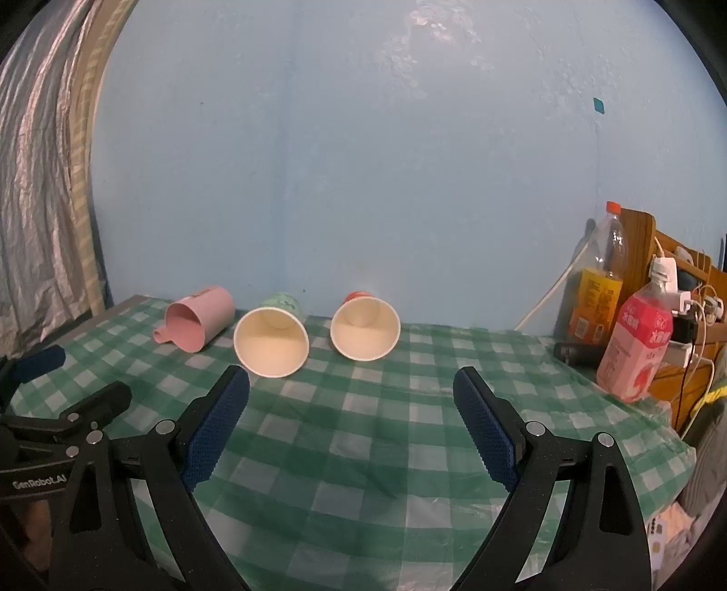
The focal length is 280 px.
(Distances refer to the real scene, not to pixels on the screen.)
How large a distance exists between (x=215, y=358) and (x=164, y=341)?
9.4 centimetres

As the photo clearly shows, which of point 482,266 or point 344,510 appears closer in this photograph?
point 344,510

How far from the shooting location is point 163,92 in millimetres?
347

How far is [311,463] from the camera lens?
0.198m

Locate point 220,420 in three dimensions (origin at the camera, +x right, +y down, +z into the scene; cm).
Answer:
(-4.3, 4.1, 7.8)

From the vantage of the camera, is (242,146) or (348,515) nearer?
(348,515)

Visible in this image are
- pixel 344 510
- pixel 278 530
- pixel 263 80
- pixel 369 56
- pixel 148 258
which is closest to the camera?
pixel 278 530

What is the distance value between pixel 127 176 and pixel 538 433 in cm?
70.1

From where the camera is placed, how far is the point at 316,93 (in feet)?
1.129

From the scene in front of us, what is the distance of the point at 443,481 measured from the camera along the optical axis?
18.2cm

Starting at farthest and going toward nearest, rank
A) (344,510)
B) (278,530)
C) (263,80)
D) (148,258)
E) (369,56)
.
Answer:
(148,258) > (263,80) > (369,56) > (344,510) > (278,530)

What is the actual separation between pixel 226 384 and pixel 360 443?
0.174 meters

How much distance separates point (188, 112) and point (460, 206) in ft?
1.644

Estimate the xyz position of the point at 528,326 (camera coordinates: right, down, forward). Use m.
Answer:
(0.312, 0.055, 0.428)

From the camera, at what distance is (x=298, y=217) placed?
1.360 ft

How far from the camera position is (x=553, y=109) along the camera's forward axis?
11.70 inches

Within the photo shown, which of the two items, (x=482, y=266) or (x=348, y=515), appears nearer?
(x=348, y=515)

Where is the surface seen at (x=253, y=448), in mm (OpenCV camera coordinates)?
(-85, 130, 204)

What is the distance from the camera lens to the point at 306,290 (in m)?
0.453

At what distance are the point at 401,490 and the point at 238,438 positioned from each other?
0.145 m

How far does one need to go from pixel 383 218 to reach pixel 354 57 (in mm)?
270

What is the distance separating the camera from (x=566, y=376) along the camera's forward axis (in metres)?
0.306

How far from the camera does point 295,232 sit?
0.423m
